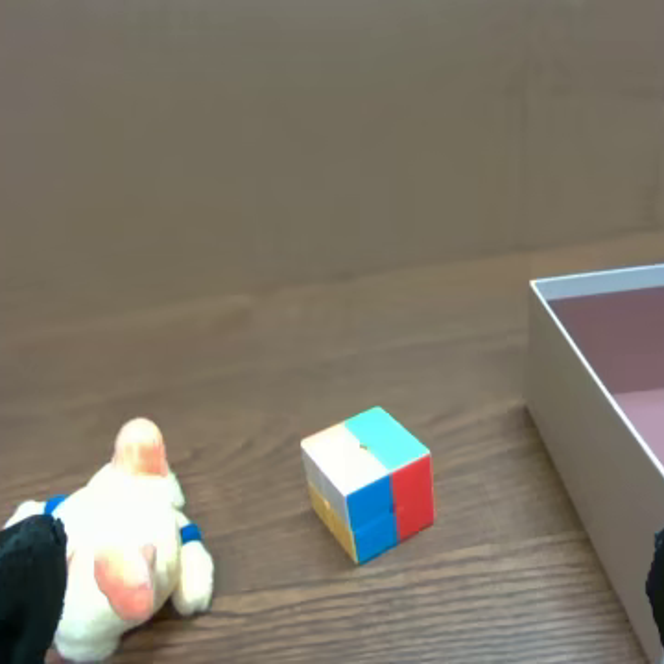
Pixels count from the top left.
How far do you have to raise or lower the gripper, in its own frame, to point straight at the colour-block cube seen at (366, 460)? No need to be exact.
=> 11 cm down
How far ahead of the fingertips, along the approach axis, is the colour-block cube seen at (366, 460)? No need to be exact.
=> 16 cm
